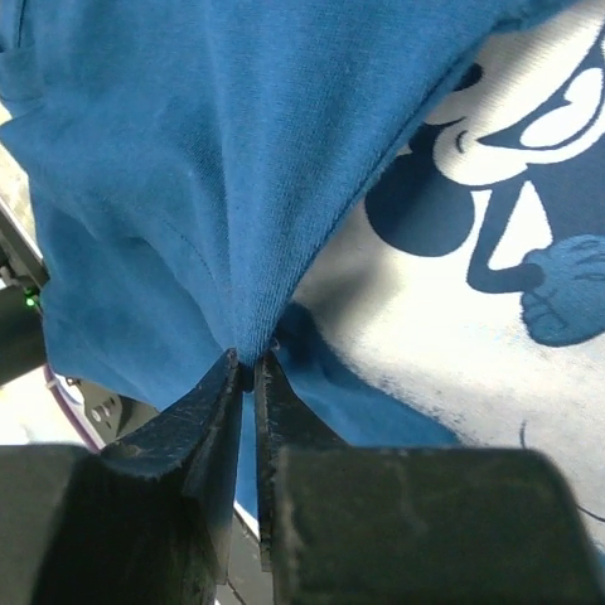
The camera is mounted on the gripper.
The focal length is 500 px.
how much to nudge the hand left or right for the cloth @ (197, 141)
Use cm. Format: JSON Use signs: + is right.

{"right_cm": -1.6}

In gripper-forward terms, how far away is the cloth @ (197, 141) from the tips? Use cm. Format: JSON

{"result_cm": 5.1}

